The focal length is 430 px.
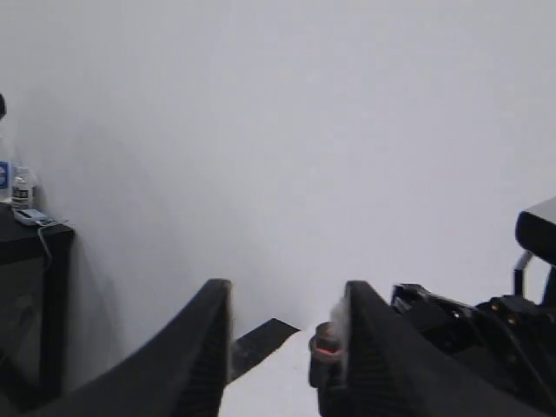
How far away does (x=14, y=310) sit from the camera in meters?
1.51

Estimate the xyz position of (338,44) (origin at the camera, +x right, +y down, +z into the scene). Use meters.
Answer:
(0.096, -0.236, 0.699)

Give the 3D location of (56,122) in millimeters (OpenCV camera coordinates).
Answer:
(-630, -192, 1224)

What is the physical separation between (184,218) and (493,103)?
677mm

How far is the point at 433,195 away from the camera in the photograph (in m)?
0.67

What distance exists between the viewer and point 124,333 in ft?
4.05

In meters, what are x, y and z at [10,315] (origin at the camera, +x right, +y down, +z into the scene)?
(-0.951, 0.447, 1.537)

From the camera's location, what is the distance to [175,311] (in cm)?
108.3

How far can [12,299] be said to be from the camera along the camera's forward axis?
1503 mm

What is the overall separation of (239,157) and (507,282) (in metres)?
0.52

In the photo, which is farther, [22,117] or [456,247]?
[22,117]

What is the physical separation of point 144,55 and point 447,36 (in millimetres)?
640

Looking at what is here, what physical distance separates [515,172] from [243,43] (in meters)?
0.50

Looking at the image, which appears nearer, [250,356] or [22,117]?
[250,356]

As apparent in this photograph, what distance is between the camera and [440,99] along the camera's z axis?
63.3 cm

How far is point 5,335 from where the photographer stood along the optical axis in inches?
62.87

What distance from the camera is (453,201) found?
65.5 cm

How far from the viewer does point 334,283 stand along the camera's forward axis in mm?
809

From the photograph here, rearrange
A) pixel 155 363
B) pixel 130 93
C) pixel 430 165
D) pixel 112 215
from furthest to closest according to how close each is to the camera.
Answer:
pixel 112 215
pixel 130 93
pixel 430 165
pixel 155 363

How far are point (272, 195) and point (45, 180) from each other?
861mm

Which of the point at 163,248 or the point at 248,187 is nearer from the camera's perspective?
the point at 248,187

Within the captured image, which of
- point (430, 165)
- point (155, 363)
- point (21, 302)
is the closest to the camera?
point (155, 363)

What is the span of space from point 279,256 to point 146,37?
0.55m
